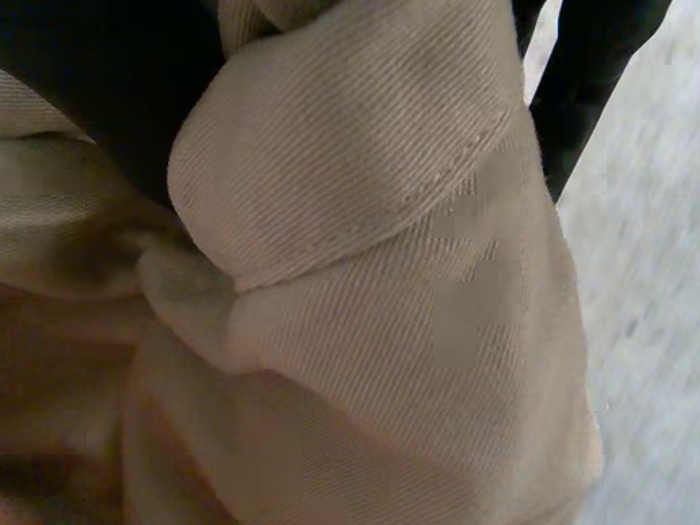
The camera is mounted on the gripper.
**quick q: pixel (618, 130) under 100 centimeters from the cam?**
yes

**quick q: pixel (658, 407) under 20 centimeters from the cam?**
no

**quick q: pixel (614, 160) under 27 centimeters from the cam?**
no

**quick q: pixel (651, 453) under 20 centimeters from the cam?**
no

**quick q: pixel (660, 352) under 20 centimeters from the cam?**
no

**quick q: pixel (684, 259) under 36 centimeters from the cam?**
no

